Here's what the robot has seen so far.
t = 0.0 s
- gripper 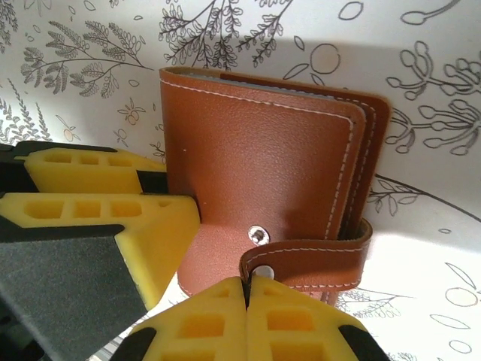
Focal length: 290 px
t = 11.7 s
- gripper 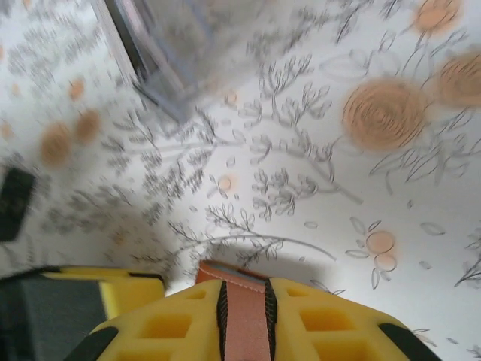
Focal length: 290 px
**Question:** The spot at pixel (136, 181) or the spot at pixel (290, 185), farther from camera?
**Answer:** spot at pixel (136, 181)

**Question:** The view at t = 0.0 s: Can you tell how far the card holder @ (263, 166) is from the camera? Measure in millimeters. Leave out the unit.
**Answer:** 92

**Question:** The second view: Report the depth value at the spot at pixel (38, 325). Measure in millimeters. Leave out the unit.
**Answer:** 132

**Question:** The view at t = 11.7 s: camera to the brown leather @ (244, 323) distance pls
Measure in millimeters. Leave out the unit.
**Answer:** 167

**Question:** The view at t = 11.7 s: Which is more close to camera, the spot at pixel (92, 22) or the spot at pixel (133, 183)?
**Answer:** spot at pixel (133, 183)

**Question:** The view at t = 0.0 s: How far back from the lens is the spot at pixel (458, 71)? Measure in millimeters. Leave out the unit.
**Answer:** 74

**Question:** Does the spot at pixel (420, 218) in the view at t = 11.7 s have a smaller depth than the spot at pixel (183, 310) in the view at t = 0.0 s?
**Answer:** No

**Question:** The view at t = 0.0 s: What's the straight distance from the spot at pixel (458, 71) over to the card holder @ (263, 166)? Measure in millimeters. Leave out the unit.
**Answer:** 57

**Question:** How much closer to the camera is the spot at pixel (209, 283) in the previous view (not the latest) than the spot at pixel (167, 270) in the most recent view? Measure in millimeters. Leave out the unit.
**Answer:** 66

